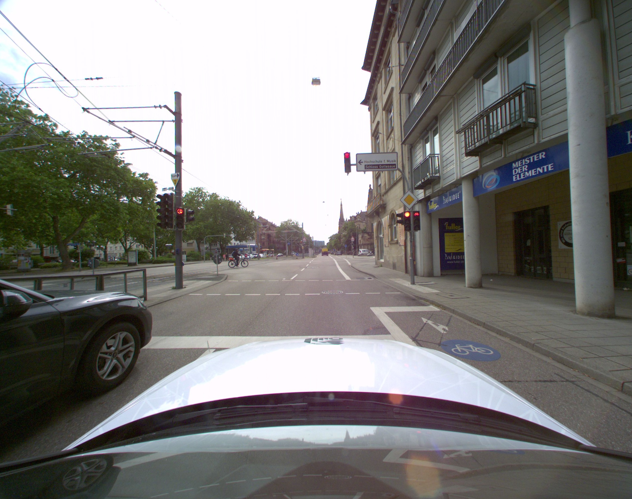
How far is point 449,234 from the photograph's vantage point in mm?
12255

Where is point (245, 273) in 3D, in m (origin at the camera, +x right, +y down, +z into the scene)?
(-5.29, 1.77, 16.69)

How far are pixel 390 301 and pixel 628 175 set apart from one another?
7795 millimetres

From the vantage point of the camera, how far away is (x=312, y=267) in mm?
22810

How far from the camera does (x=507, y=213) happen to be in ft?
37.2

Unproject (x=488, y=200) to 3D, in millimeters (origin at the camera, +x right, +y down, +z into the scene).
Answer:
(8580, -2422, 12115)

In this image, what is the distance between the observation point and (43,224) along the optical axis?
34.2 m

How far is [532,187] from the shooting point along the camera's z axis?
393 inches

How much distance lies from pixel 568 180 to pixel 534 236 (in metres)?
9.06

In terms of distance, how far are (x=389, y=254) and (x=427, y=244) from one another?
198 inches

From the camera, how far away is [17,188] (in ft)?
74.3

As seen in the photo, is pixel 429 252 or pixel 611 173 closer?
pixel 611 173

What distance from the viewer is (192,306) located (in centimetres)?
650

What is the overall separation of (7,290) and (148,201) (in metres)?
41.6

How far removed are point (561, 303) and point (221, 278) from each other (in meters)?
13.2

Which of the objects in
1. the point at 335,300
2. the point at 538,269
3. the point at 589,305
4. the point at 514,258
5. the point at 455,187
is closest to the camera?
the point at 589,305

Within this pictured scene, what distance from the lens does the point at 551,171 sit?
577cm

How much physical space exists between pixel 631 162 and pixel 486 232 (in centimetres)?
563

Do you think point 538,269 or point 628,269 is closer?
point 628,269

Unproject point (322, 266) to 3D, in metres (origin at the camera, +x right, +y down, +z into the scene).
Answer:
(0.22, 1.84, 23.47)

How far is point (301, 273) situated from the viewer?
16.3m

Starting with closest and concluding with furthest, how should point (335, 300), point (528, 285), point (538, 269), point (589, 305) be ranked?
1. point (589, 305)
2. point (335, 300)
3. point (528, 285)
4. point (538, 269)

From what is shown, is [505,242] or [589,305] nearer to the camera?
[589,305]
